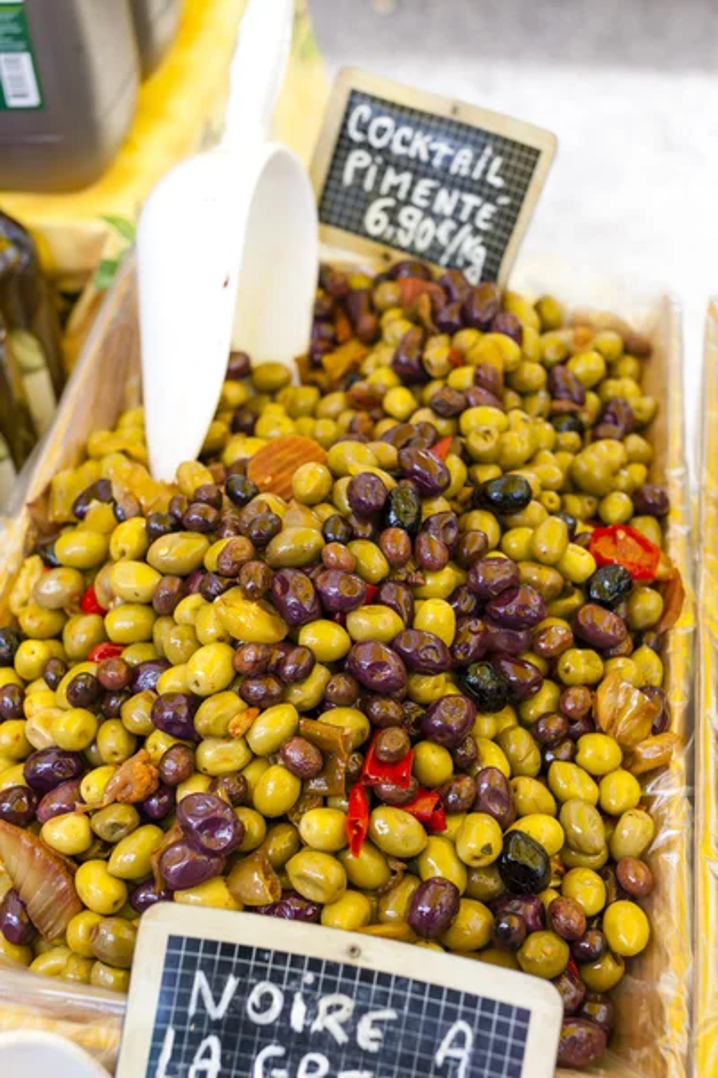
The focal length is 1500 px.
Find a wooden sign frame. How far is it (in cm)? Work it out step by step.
Position in the image: (329, 951)
Endpoints: (135, 962), (559, 998)
Size in the image = √((559 - 135)² + (998 - 962)²) = 426 px
Physical size ≈ 13.9 cm
Distance = focal length × physical size / size in the image = 1500 × 13.9 / 426 = 48.9 cm
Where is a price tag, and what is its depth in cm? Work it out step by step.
Position in the image: (322, 1005)
Endpoints: (131, 990), (559, 1026)
Size in the image = √((559 - 131)² + (1026 - 990)²) = 430 px
Physical size ≈ 14.0 cm
Distance = focal length × physical size / size in the image = 1500 × 14.0 / 430 = 48.8 cm
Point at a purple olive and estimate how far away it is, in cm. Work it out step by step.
Position in the image: (210, 823)
Endpoints: (182, 800), (237, 845)
Size in the image = √((237 - 182)² + (845 - 800)²) = 71 px
Physical size ≈ 2.6 cm
Distance = focal length × physical size / size in the image = 1500 × 2.6 / 71 = 54.9 cm
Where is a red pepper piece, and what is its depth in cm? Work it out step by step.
Position in the image: (358, 818)
Endpoints: (356, 856), (359, 782)
Size in the image = √((359 - 356)² + (856 - 782)²) = 74 px
Physical size ≈ 2.8 cm
Distance = focal length × physical size / size in the image = 1500 × 2.8 / 74 = 56.8 cm
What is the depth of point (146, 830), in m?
0.57
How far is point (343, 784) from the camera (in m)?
0.57
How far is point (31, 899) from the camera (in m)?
0.58
